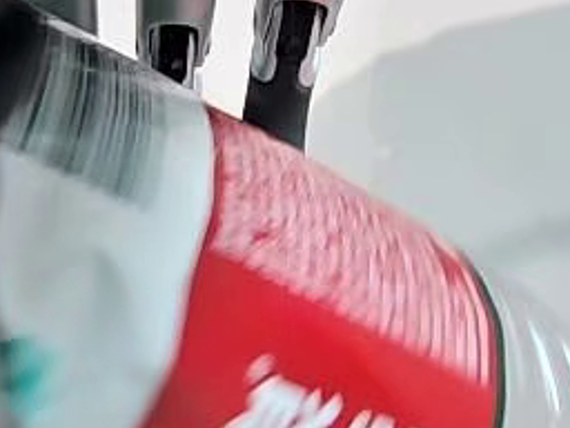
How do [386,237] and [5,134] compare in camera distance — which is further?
[386,237]

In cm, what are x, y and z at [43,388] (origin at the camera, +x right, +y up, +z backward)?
(-3.0, -2.2, -8.4)

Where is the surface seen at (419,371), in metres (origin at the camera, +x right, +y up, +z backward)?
(0.019, -0.023, -0.112)

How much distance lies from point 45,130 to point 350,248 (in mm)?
52

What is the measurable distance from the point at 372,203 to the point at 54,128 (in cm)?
6.2

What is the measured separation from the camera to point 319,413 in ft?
0.34

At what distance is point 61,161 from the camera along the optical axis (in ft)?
0.26

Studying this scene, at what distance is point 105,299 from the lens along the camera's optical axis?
3.36 inches

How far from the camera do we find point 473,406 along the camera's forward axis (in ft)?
0.40

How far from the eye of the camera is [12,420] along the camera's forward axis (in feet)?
0.27

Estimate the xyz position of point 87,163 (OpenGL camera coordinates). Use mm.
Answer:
(-25, 6, -83)

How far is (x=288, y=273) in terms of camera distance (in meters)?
0.10

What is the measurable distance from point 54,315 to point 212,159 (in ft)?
0.10

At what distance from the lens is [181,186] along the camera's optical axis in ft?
0.30

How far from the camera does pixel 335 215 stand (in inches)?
4.37

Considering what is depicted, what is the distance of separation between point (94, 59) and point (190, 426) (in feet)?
0.17

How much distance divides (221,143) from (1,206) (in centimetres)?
3.6

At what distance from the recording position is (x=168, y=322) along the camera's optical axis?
0.09m

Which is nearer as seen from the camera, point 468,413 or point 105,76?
point 105,76
